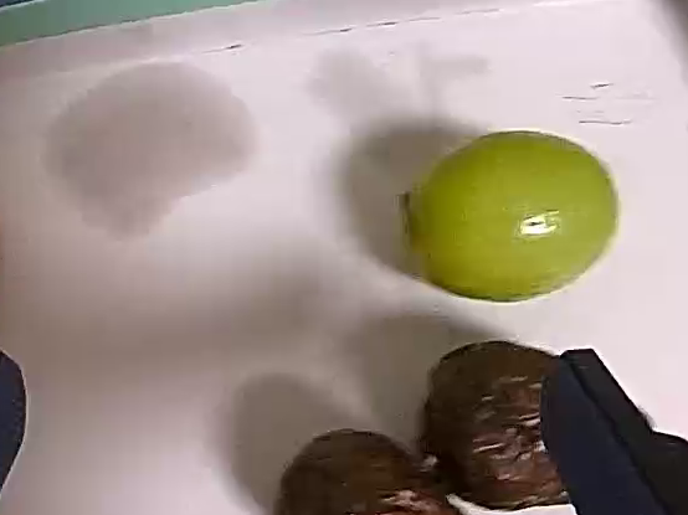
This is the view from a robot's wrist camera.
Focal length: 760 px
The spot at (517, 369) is 0.029 m above the table.
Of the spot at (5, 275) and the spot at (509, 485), the spot at (509, 485) is higher.
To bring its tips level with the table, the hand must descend 0.051 m.
